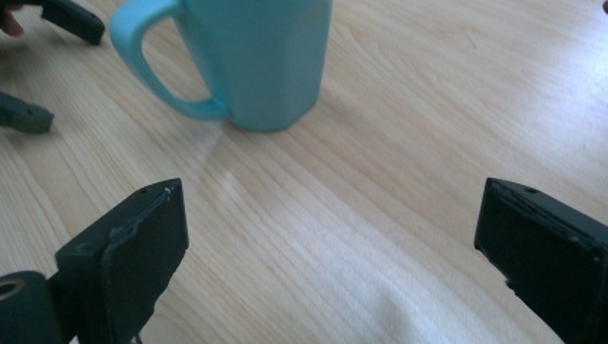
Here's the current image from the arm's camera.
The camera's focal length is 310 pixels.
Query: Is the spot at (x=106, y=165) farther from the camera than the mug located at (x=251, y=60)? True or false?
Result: true
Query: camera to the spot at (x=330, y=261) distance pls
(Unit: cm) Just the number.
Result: 16
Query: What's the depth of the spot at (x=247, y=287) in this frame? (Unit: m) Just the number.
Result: 0.15
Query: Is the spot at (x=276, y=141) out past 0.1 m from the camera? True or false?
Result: true
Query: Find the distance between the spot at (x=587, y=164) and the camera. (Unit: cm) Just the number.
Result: 18
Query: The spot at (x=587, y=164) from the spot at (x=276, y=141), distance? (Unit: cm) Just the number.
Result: 19
